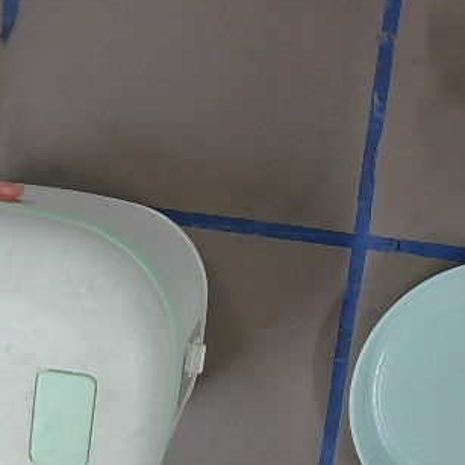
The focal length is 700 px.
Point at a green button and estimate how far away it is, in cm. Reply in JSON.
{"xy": [62, 394], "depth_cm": 30.7}
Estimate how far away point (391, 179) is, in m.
0.47
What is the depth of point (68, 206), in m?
0.36
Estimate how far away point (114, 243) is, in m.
0.32
